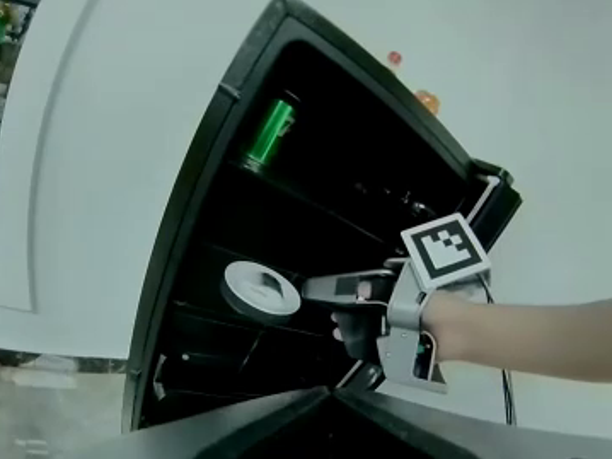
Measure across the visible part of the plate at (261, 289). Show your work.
Real size ≈ 13.8 cm
Edges: (223, 277), (299, 309)
Size in pixels = √((299 − 223)² + (309 − 277)²) = 82 px
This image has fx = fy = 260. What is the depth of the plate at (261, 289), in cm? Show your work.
Distance from the camera = focal length × real size / size in pixels = 260 × 13.8 / 82 = 43.8 cm
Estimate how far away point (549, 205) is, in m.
0.505
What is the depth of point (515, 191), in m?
0.296
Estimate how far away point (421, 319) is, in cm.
21.7
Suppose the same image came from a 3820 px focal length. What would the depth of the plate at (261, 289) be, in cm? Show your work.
Distance from the camera = focal length × real size / size in pixels = 3820 × 13.8 / 82 = 642.9 cm
